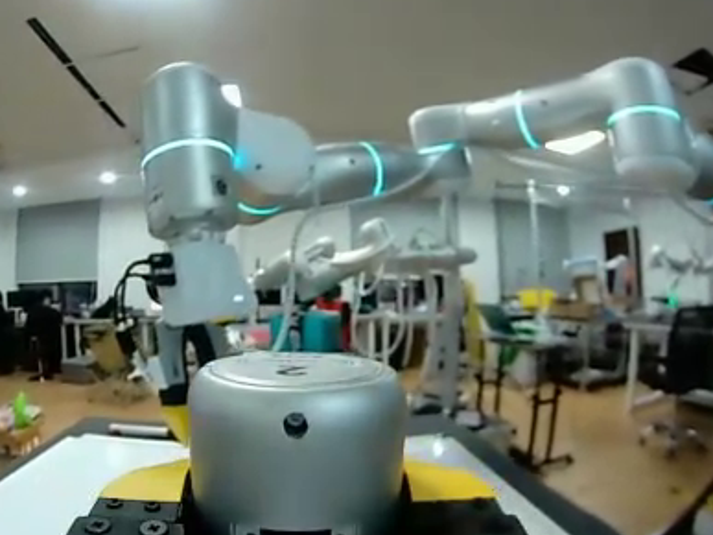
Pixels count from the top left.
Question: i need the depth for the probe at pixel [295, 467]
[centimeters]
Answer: 6.6 cm

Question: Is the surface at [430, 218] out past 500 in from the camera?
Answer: nope

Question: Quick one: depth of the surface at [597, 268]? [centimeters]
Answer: 411.5 cm

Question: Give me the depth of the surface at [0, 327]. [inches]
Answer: 134.2 in

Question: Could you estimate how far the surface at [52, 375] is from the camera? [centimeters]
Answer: 362.7 cm

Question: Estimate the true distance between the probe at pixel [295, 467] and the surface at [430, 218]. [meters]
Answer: 5.331 m

